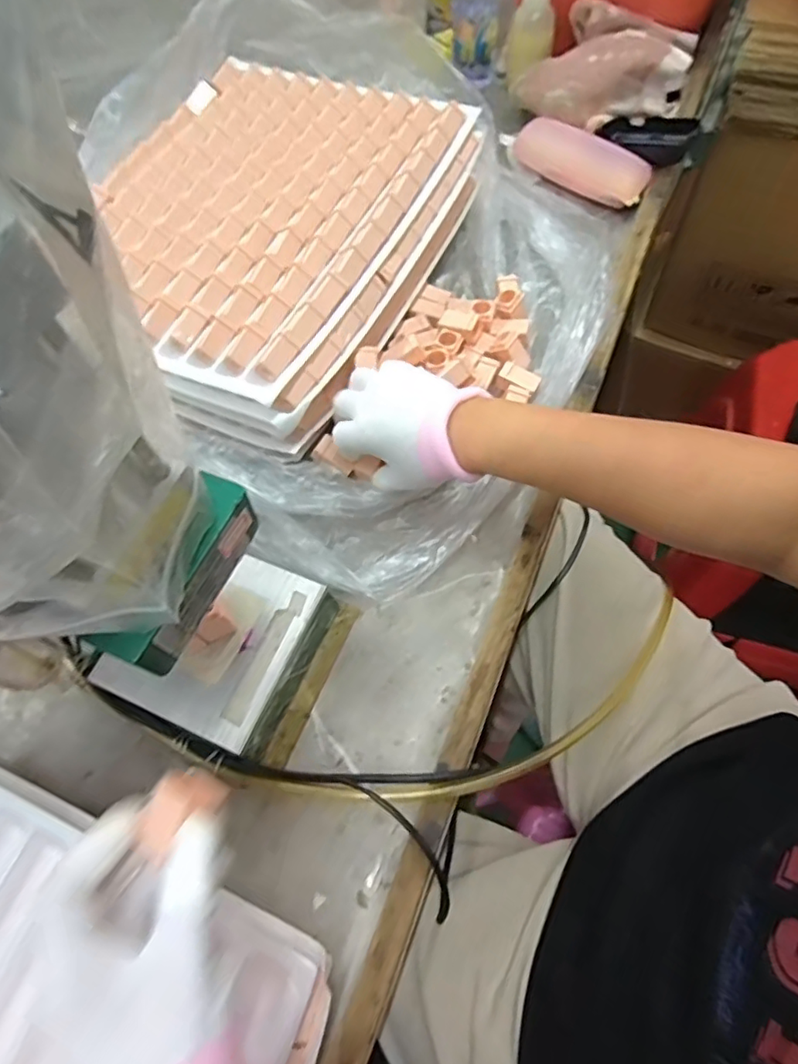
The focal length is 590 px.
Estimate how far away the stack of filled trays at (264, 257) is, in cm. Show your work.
Edges: (464, 104), (216, 430)
Physical size ≈ 39.0 cm
Size in pixels = √((464 − 216)² + (430 − 104)²) = 410 px
Depth = focal length × physical size ÷ size in pixels = 590 × 39.0 ÷ 410 = 56.1 cm
